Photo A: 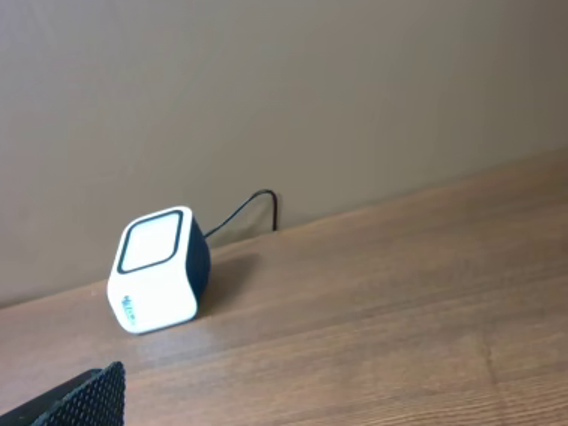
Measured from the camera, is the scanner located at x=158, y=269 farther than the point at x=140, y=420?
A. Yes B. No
A
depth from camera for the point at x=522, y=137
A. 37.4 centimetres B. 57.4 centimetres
B
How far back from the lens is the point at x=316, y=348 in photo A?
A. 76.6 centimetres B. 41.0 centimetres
B
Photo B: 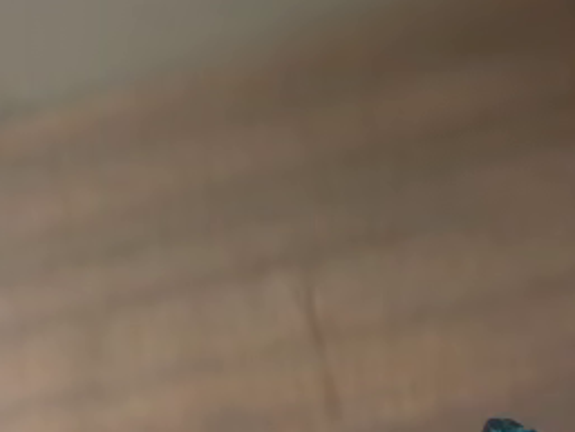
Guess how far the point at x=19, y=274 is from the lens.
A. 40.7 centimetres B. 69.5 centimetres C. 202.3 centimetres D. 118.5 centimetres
A
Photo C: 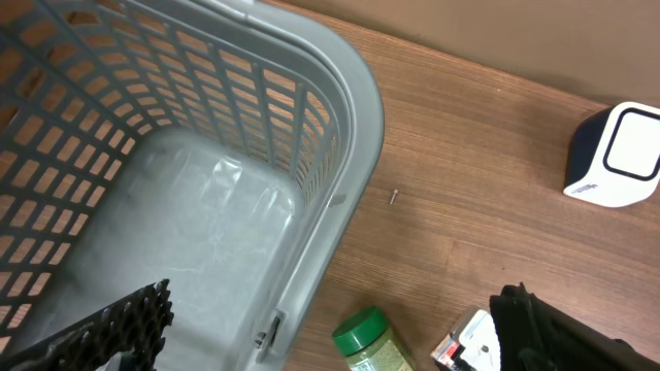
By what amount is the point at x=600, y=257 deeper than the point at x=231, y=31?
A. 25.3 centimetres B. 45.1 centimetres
A
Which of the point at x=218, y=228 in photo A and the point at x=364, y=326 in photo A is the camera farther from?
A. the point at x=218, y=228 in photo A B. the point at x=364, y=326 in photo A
A
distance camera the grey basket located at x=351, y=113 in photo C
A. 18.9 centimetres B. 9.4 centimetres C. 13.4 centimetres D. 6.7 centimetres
A
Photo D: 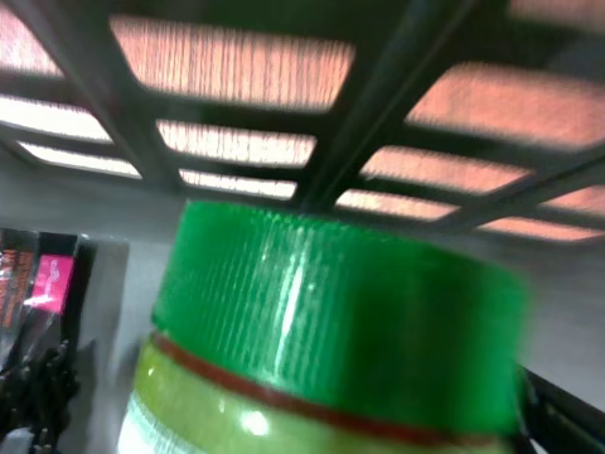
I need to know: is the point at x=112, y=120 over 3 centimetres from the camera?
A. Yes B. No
A
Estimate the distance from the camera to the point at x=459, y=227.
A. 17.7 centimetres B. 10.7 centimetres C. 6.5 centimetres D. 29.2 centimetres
B
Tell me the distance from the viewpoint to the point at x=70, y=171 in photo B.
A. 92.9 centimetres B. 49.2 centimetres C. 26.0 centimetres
B
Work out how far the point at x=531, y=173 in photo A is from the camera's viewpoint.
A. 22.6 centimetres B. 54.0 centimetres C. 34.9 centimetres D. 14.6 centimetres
B
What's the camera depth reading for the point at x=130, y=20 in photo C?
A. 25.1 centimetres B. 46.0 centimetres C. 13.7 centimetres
A
